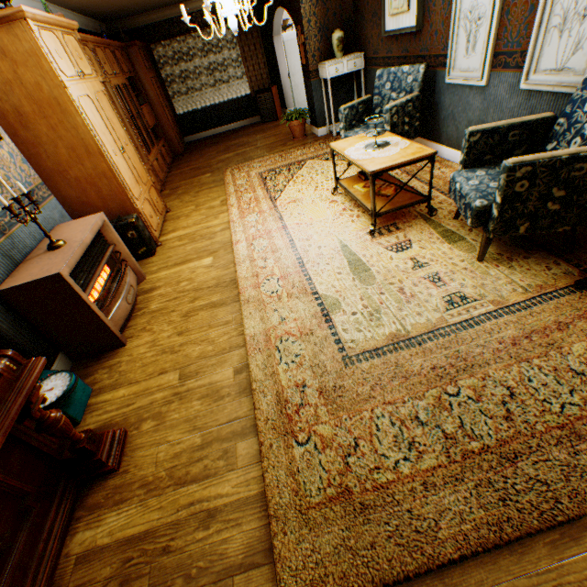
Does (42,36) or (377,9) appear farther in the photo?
(377,9)

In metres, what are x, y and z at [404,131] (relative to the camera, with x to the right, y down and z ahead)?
(1.59, -2.33, 4.23)

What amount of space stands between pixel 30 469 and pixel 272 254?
2607mm

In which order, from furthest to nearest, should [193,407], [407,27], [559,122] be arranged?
[407,27] > [559,122] > [193,407]

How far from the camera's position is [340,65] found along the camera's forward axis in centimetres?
583

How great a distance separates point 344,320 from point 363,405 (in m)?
0.75

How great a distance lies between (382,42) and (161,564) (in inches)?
284

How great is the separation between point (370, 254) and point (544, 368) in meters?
1.68

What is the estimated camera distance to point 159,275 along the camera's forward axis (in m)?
3.70

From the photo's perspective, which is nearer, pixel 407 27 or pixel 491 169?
pixel 491 169

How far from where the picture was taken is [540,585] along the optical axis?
3.90 ft

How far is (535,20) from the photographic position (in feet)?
8.90

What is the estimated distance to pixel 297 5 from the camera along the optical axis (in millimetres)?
5703

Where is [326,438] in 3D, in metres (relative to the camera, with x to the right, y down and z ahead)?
(0.20, 0.86, 1.75)

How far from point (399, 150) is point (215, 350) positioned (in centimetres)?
273

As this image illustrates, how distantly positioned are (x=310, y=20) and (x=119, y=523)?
791cm

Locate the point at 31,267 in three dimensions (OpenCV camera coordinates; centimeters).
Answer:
(-218, -22, 244)

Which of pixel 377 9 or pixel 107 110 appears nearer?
pixel 107 110

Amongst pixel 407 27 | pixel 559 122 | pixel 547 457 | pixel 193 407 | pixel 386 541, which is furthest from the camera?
pixel 407 27

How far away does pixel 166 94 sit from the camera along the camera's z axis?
9.06 m

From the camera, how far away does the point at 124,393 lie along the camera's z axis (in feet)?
7.86

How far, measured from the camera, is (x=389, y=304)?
8.04 ft

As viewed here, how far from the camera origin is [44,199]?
313 cm
